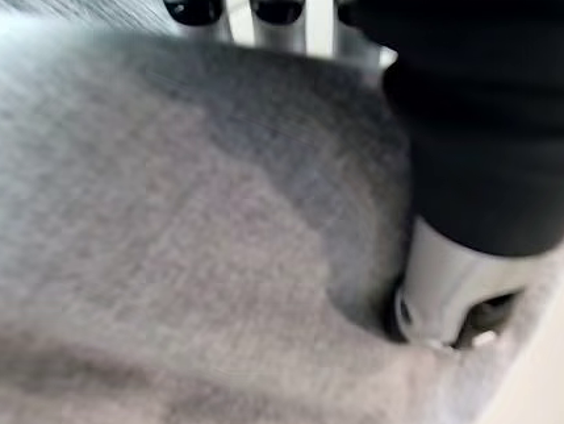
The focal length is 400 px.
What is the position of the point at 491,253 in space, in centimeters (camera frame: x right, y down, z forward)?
(4.1, 0.8, 7.5)

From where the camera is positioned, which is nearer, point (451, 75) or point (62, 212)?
point (451, 75)

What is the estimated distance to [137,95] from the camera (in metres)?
0.091

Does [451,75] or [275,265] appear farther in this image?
[275,265]

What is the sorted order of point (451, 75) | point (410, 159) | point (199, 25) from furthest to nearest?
1. point (199, 25)
2. point (410, 159)
3. point (451, 75)

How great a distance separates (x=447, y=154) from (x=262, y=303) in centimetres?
5.1

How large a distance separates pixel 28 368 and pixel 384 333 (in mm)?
75

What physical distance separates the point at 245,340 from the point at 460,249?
1.94 inches

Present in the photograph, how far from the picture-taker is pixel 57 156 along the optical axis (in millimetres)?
88

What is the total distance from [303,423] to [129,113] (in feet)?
0.261

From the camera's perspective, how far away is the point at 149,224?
89mm

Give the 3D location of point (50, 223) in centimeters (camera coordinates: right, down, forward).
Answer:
(-4.6, 0.2, 8.6)

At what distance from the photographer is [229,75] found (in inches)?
3.61

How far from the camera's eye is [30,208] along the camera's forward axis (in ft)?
0.283

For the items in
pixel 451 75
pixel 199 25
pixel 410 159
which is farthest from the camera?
pixel 199 25

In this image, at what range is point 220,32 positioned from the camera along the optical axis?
0.428 feet

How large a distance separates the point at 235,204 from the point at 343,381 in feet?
0.159

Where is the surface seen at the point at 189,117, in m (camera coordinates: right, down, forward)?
(-0.020, -0.021, 0.092)

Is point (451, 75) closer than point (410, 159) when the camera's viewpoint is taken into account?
Yes

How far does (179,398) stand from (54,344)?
0.087 ft

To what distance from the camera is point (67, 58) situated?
89 mm

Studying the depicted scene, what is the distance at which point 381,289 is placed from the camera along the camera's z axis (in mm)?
96

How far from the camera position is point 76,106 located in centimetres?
8.9
